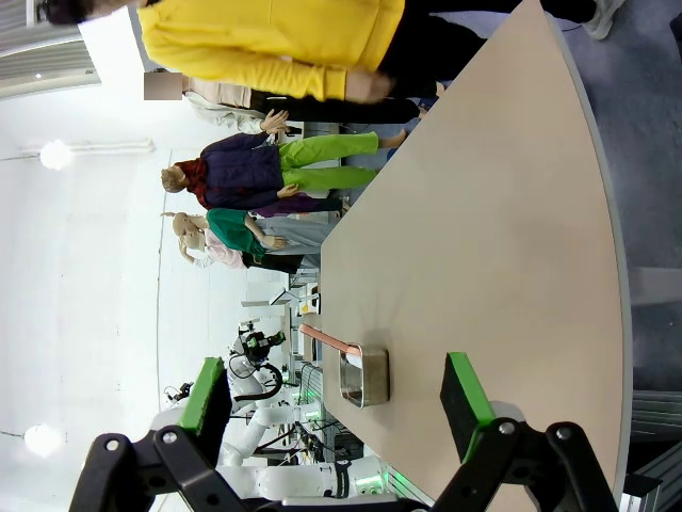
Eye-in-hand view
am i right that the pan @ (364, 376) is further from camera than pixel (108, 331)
No
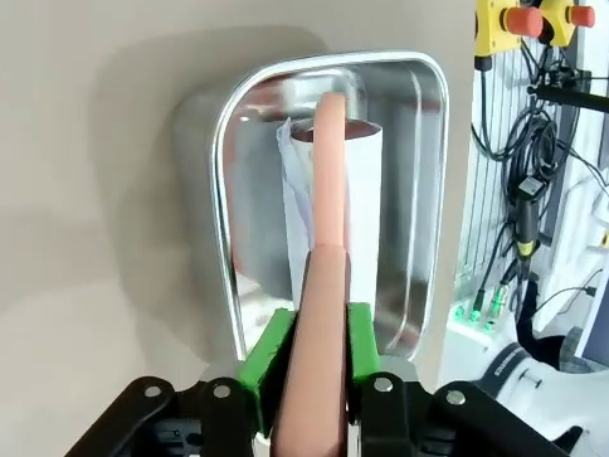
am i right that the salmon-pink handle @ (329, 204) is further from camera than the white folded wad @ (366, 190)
No
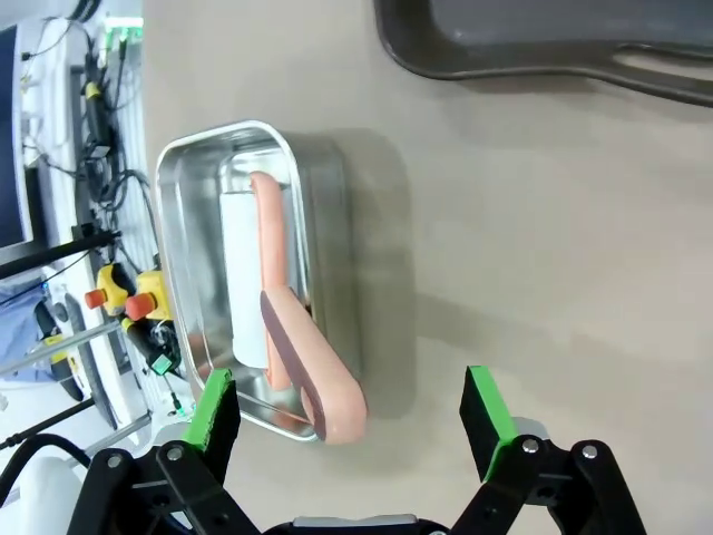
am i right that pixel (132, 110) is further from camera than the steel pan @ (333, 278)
Yes
